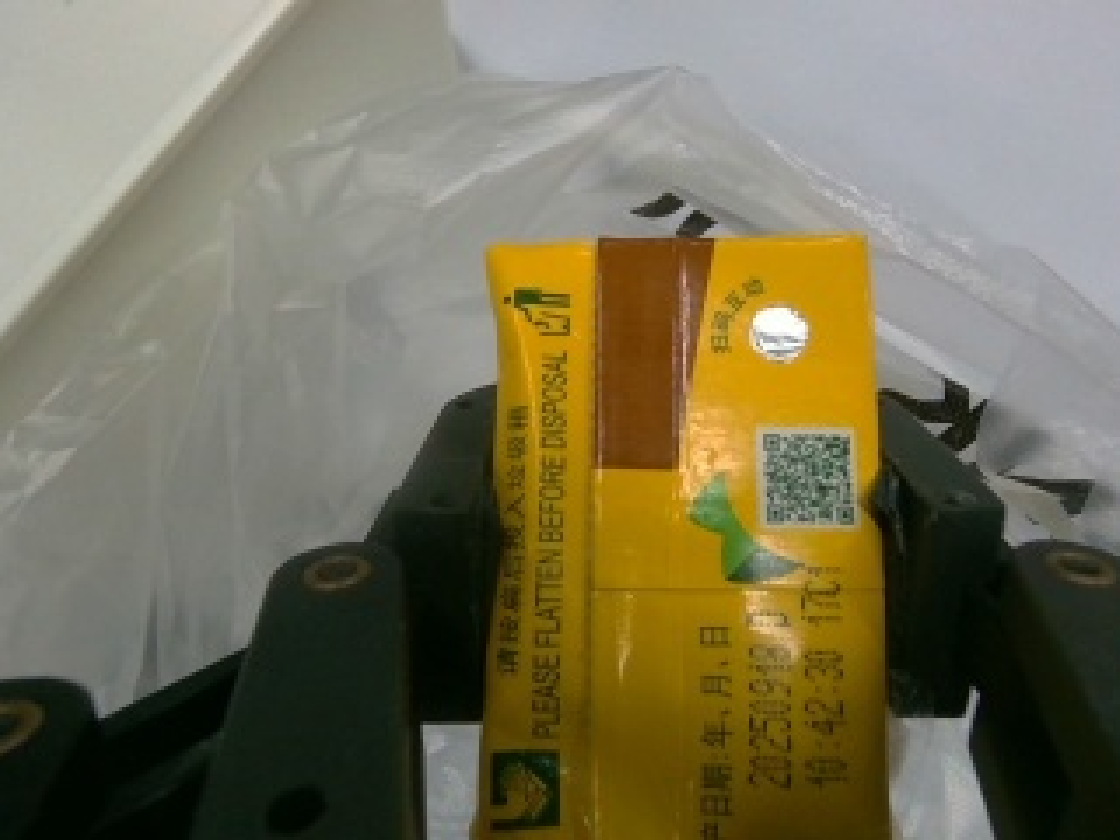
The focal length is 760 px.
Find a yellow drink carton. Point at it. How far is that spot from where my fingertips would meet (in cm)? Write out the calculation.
Where the fingertips would meet: pixel (681, 463), depth ≈ 11.2 cm
Yellow drink carton: pixel (687, 526), depth ≈ 8.1 cm
Ahead = object depth - fingertip depth = 8.1 - 11.2 = -3.1 cm
Right of the fingertips ≈ -0.2 cm
Down from the fingertips ≈ 0.5 cm
Distance = √(ahead² + right² + down²) = √((-3.1)² + (-0.2)² + 0.5²) = 3.1 cm
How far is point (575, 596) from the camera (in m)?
0.081
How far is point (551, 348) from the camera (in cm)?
8.7
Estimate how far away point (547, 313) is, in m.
0.088
